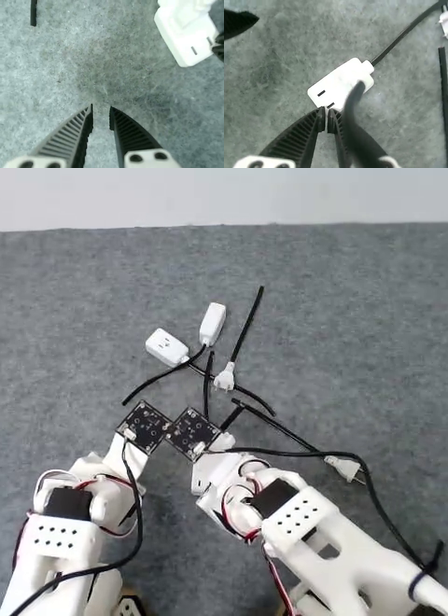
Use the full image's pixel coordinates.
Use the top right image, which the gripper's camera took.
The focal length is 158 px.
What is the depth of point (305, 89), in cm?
14.7
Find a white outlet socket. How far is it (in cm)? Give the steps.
Pixel: (341, 82)
Opposite edges: (316, 106), (371, 65)
Apparent size = √((371 - 316)² + (106 - 65)²) = 69 px
Real size ≈ 6.6 cm
Distance = focal length × real size / apparent size = 158 × 6.6 / 69 = 15.1 cm
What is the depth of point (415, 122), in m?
0.156
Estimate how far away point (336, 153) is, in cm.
14.9
